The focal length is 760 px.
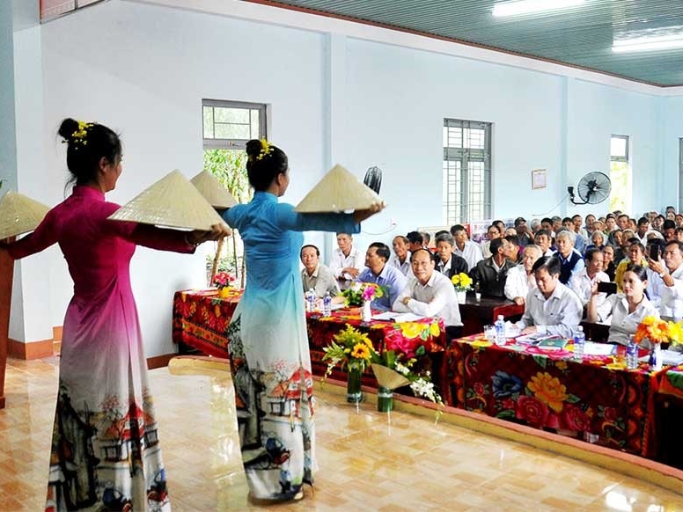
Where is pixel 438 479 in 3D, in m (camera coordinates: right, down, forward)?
(0.48, 1.11, 3.79)

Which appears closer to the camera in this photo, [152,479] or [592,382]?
[152,479]

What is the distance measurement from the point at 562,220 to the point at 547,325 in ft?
23.7

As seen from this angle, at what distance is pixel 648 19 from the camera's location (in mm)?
9588

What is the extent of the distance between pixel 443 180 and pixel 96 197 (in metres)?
8.55

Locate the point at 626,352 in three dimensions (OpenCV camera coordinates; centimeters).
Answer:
(162, 55, 435)

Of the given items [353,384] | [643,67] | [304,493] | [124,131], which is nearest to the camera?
[304,493]

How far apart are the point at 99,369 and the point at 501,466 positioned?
7.21ft

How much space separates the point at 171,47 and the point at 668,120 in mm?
12547

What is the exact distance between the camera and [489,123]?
11.6m

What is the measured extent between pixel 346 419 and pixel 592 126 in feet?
35.6

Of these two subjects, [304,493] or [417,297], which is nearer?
[304,493]

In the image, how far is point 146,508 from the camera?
2895 mm

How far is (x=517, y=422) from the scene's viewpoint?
15.4 ft

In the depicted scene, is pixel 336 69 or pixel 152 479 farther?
pixel 336 69

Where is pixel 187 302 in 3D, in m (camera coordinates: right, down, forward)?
(-1.50, 0.45, 7.44)

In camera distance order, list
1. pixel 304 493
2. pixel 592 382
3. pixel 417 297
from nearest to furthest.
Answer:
1. pixel 304 493
2. pixel 592 382
3. pixel 417 297

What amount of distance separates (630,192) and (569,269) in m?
8.81

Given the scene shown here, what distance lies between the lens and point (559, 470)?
3920 millimetres

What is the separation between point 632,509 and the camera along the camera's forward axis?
3.44m

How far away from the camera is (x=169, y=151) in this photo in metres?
7.52

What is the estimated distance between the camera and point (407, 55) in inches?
396

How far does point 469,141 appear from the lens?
11392 mm
